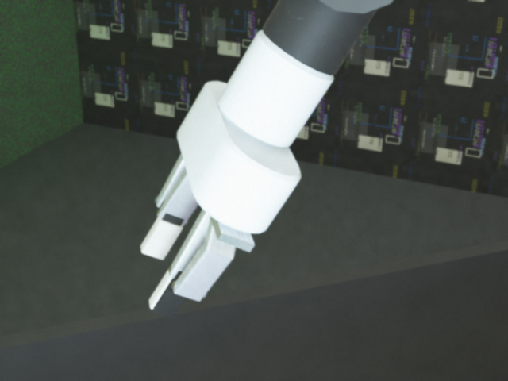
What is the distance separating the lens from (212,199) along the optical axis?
0.418m

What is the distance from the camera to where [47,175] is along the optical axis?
345.0cm

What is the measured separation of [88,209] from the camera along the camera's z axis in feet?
10.309

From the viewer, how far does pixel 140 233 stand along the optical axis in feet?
9.729

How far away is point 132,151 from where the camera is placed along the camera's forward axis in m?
3.722

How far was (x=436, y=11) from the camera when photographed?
123.00 inches

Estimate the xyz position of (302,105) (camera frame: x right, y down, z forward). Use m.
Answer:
(0.027, -0.048, 0.426)

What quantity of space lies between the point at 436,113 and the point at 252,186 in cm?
301.0

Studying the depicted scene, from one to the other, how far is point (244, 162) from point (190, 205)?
0.110 meters

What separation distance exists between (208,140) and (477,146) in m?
3.018

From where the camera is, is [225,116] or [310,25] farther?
[225,116]

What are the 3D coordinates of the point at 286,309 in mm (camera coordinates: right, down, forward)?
(34, 125, 797)

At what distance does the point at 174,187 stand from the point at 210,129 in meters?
0.077

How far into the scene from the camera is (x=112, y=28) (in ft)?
12.361

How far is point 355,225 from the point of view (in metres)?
3.063

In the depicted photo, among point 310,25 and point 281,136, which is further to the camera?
point 281,136

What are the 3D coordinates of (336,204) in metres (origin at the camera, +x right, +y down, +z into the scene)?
(0.350, 0.059, 3.230)

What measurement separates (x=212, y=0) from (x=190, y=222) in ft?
3.612

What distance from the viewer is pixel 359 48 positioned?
3315 mm

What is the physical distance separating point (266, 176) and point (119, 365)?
1.352 feet
